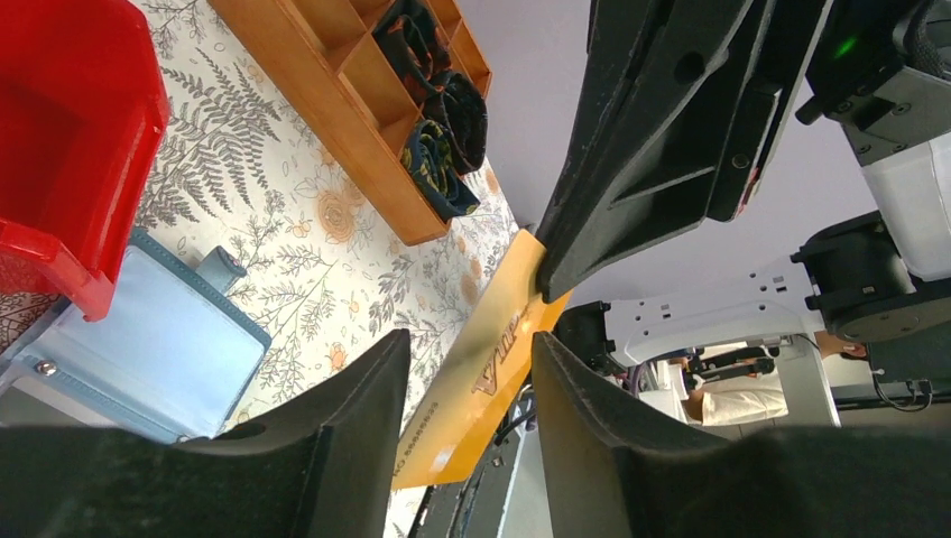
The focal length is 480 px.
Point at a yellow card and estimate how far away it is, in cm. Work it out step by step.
Pixel: (487, 364)
Edge pixels: (419, 486), (535, 277)
Size in the image = √((535 - 419)² + (486 - 277)²) = 239 px
True size ≈ 7.5 cm
Depth = focal length · true size / size in the image = 480 · 7.5 / 239 = 15.1 cm
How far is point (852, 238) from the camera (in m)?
0.42
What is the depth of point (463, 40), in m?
0.65
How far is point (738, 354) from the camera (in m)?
1.42
